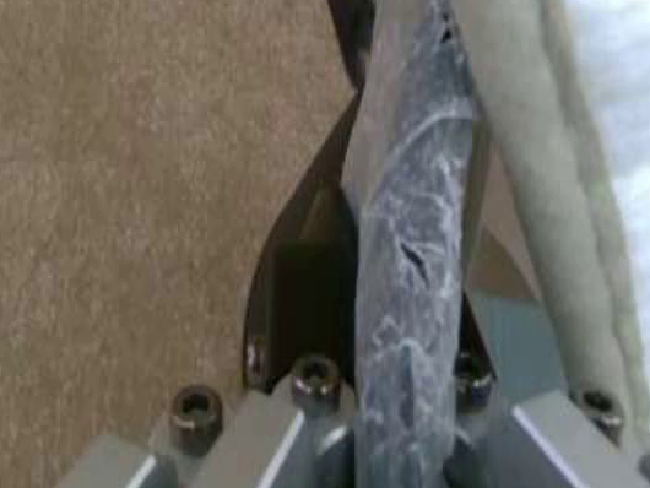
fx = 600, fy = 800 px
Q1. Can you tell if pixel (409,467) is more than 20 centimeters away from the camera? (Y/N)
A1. N

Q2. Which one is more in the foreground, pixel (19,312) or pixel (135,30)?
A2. pixel (19,312)

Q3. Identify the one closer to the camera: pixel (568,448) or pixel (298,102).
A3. pixel (568,448)

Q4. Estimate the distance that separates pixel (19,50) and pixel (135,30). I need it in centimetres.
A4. 8.5 centimeters

